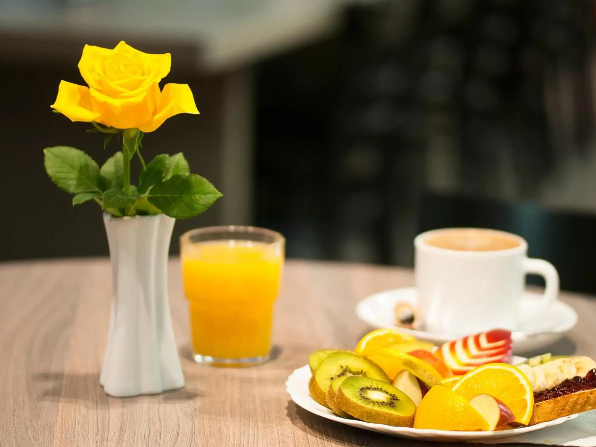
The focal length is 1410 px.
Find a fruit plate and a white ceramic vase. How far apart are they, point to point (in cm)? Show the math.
Fruit plate: at (317, 409), depth ~ 90.8 cm
White ceramic vase: at (139, 309), depth ~ 96.8 cm
Difference across the image ~ 13.7 cm
Depth difference = 96.8 - 90.8 = 6.0 cm
Straight-line distance = sqrt(difference across the image**2 + depth difference**2) = sqrt(13.7**2 + 6.0**2) = 15.0 cm
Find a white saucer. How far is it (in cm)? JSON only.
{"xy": [521, 335], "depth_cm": 105.0}
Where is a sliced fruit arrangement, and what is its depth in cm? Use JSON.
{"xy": [459, 383], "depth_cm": 91.1}
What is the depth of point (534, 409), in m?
0.89
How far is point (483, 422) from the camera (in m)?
0.87
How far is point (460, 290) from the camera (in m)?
1.08
